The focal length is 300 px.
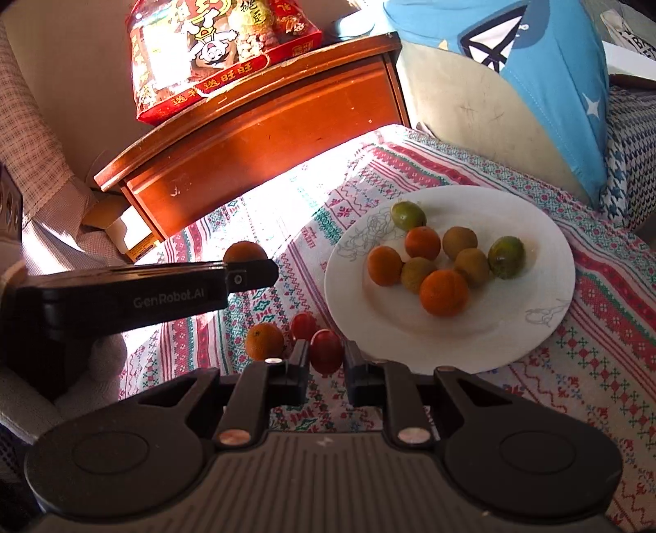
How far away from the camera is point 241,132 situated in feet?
1.247

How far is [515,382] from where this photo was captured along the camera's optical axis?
148mm

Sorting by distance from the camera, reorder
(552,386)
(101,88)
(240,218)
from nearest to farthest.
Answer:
1. (552,386)
2. (240,218)
3. (101,88)

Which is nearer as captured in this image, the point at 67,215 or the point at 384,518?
the point at 384,518

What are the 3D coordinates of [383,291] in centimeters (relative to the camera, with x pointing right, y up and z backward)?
(4.6, -1.2, -22.9)

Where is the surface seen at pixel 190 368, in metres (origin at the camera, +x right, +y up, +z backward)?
(-0.119, -0.083, -0.247)

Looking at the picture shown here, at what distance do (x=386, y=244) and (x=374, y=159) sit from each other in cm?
18.3

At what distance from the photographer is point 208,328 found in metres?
0.279

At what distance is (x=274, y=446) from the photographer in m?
0.053

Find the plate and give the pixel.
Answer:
(528, 340)

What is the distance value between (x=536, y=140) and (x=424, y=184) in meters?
0.137

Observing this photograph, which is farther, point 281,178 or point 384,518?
point 281,178

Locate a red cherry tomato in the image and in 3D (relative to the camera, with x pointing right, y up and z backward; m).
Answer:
[326,351], at (0.001, -0.033, -0.131)

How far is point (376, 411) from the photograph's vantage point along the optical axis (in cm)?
16.9

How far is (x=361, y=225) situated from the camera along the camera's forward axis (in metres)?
0.286

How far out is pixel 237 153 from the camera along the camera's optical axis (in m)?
0.397

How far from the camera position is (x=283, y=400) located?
0.091 m

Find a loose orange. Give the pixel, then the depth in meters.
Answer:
[264,340], 0.218 meters

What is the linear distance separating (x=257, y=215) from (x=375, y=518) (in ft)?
1.249

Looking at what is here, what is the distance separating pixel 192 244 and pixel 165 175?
4.34 inches
